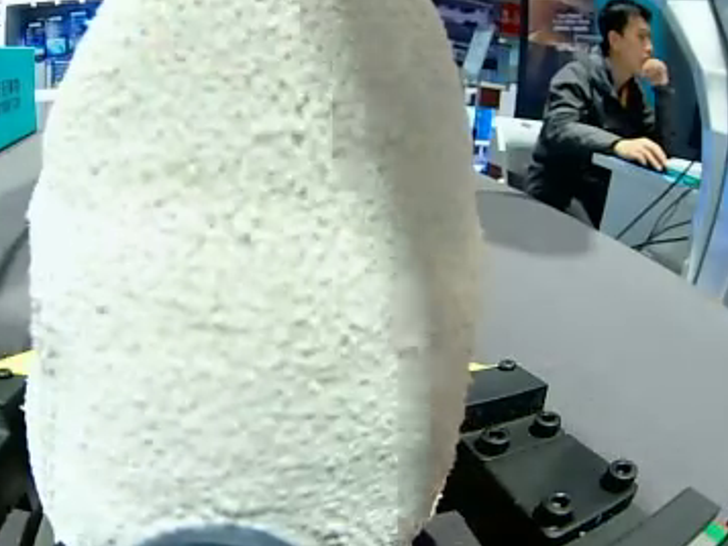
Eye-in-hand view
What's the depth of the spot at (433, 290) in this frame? approximately 5.7 cm
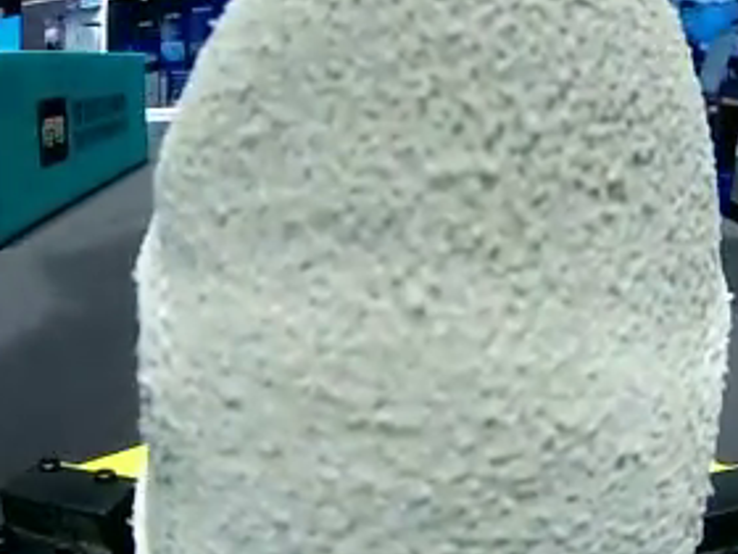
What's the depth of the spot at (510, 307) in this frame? approximately 4.9 cm
